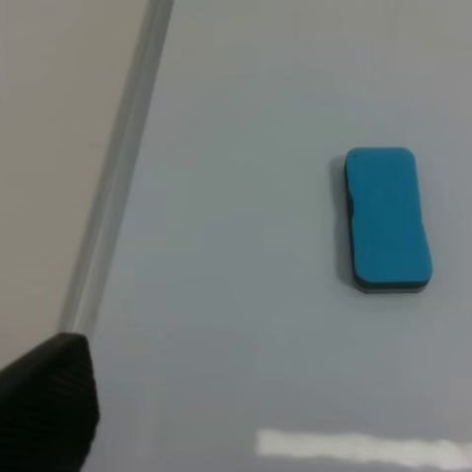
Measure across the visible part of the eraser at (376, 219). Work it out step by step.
Real size ≈ 4.4 cm
Edge pixels: (348, 222), (422, 216)
Size in the image = √((422 - 348)² + (222 - 216)²) = 74 px
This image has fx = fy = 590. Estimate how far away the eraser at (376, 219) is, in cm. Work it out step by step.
Depth = focal length · real size / size in the image = 590 · 4.4 / 74 = 35.1 cm
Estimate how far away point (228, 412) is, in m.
0.307
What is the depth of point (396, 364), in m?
0.329
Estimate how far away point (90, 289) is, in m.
0.345
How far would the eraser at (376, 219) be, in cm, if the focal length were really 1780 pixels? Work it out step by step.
Depth = focal length · real size / size in the image = 1780 · 4.4 / 74 = 105.8 cm
